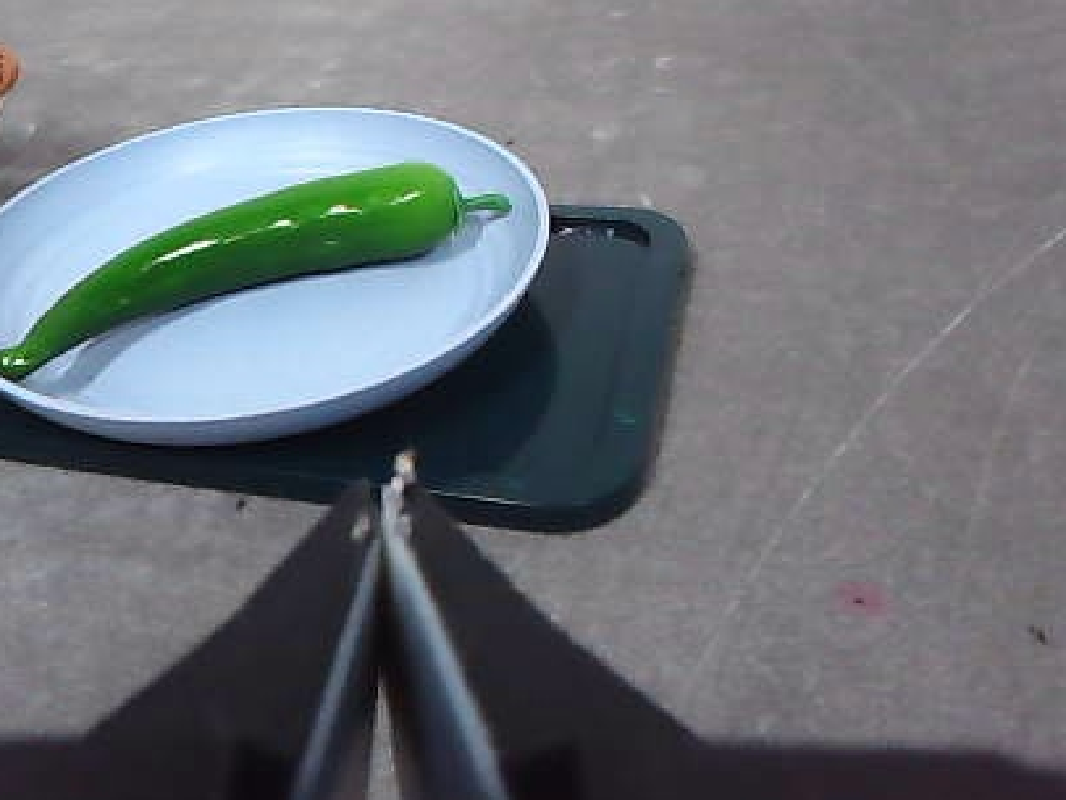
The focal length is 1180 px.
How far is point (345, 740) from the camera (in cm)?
9.8
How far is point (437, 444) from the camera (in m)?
0.332
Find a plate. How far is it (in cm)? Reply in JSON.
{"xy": [295, 355], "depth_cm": 37.0}
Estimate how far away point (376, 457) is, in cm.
32.9
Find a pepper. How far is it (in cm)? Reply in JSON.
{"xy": [389, 211], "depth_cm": 39.4}
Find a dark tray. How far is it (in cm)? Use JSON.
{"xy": [534, 434], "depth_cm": 33.2}
